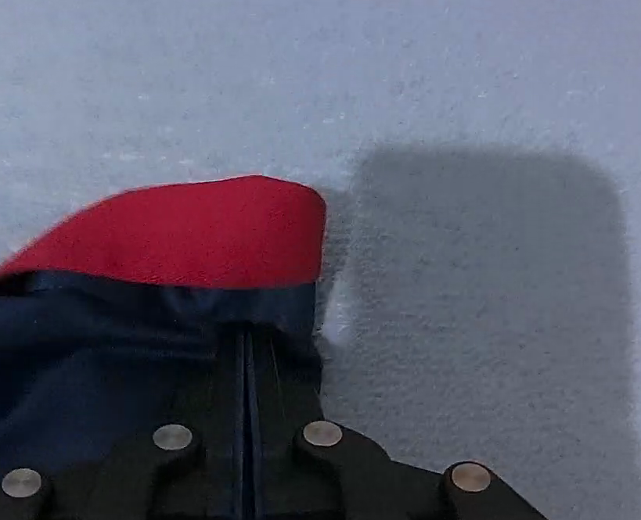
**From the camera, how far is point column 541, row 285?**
Maybe 13.2 centimeters.

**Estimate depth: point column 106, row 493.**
Its depth is about 6.0 centimeters.

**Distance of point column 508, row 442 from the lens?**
About 11.7 centimeters from the camera.

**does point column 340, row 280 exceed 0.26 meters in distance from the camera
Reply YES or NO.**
NO.

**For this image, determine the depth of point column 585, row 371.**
It's roughly 12.5 centimeters from the lens.

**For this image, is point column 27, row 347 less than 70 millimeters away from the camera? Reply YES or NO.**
NO.

